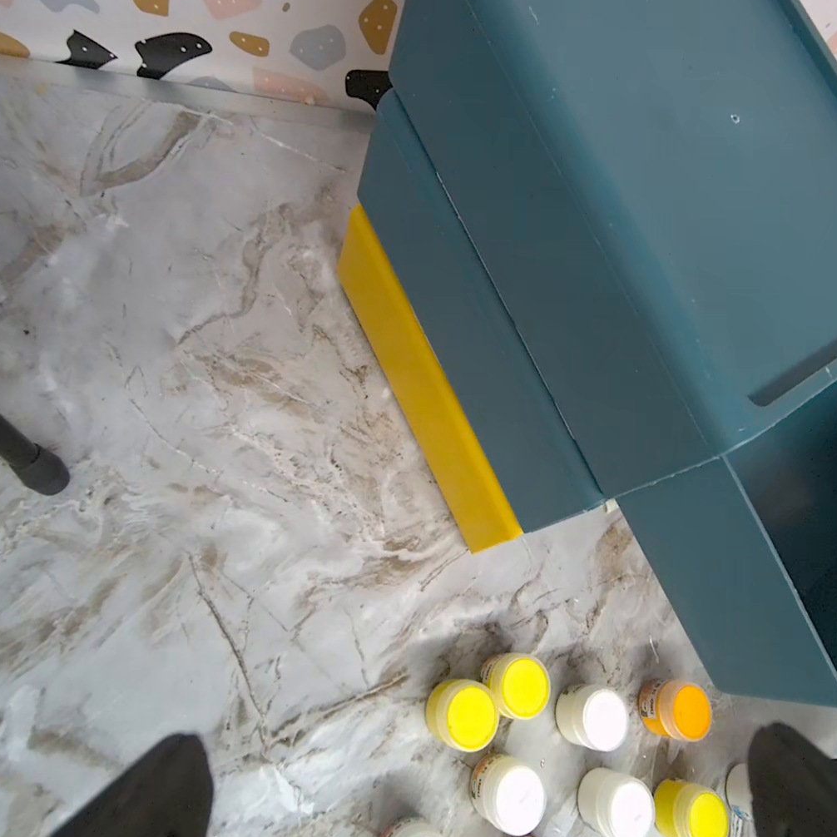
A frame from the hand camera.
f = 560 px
Prompt: From the wrist camera view, how far is the yellow strip near (395, 334) from the fingertips?
Response: 10.5 in

